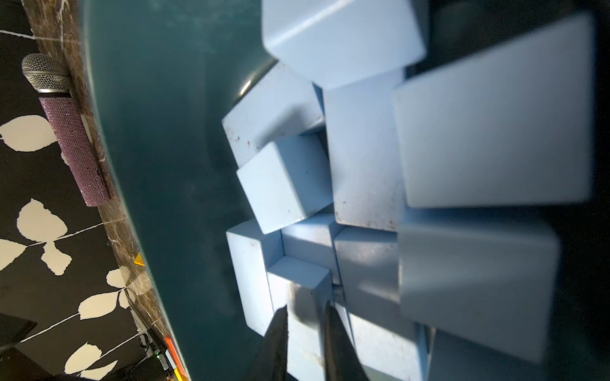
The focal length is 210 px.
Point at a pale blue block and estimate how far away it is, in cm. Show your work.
Location: (342, 41)
Edge pixels: (263, 44), (426, 44)
Span in pixels = 426 - 263 = 163 px
Physical span ≈ 3.8 cm
Distance from the camera = focal length * physical span / span in pixels = 210 * 3.8 / 163 = 4.9 cm
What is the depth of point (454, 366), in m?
0.075
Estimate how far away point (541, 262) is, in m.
0.044
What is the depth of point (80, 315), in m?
0.623
